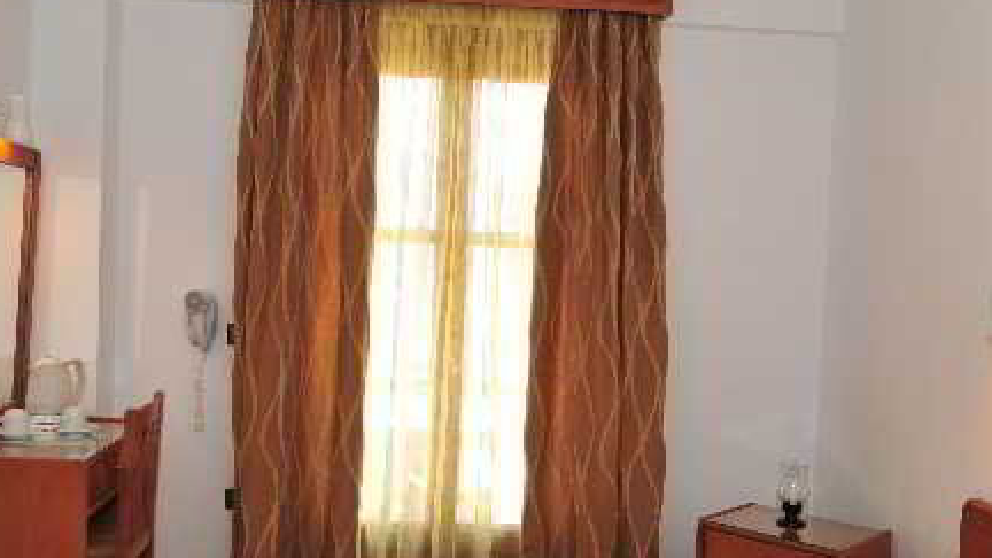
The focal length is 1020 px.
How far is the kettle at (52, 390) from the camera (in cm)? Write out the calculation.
Endpoints: (27, 382), (86, 382)
Actual size ≈ 18.3 cm
Size in the image = 86 - 27 = 59 px
Depth = focal length * actual size / size in the image = 1020 * 18.3 / 59 = 316.4 cm
